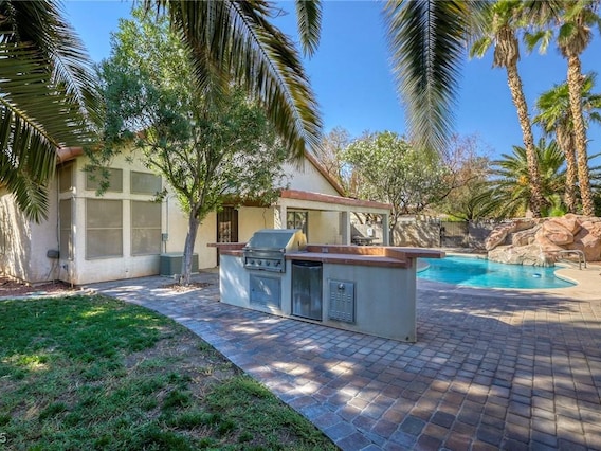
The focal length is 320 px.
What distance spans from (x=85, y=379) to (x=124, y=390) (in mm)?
664

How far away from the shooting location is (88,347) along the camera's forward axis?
14.9ft

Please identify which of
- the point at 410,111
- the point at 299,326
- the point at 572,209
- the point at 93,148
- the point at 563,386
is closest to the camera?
the point at 410,111

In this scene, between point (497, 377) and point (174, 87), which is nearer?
point (497, 377)

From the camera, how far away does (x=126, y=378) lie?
367cm

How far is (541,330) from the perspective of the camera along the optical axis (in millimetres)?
5763

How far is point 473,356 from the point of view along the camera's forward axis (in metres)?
4.60

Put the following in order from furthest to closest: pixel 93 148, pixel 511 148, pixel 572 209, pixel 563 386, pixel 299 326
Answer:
1. pixel 511 148
2. pixel 572 209
3. pixel 93 148
4. pixel 299 326
5. pixel 563 386

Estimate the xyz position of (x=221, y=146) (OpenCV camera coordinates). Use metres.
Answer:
(-2.05, -2.03, 8.10)

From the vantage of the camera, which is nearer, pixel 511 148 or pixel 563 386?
pixel 563 386

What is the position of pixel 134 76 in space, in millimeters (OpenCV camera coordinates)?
(-3890, -3476, 7252)

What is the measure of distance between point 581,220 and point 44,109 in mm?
21719

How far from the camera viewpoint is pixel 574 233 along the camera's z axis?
53.8ft

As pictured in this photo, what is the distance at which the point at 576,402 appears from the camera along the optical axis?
3.47 metres

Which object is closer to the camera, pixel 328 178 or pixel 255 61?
pixel 255 61

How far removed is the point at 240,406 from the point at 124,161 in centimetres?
972

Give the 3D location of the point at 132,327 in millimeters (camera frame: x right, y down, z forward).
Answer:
(-2983, 1811, 5488)

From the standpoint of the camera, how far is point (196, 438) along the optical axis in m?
2.66

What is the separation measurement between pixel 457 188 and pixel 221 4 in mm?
25249

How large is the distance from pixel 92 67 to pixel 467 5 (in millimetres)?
5027

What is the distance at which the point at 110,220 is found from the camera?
32.8 feet

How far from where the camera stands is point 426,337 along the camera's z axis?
5346mm

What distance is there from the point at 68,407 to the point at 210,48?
152 inches
